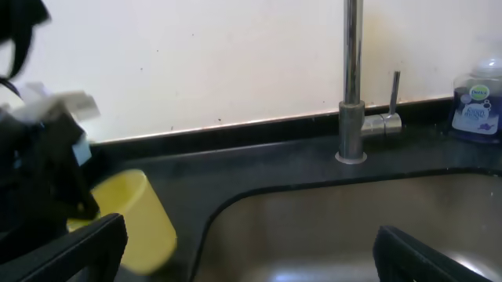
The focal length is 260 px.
[request] Using the usual image convention with the origin at the top-left corner, which has a greater row index: the faucet or the yellow cup?
[reply] The yellow cup
[request] Suppose I rotate this shot 90° clockwise to make it portrait. Will the faucet sit lower or higher in the frame than the yellow cup?
[reply] Lower
[request] Suppose the image is a map with north at the top. Is the faucet north of the yellow cup?
[reply] Yes
[request] Would a rightward sideways sweep of the gripper, in the camera's view, be the direction that could clip the faucet?
[reply] Yes
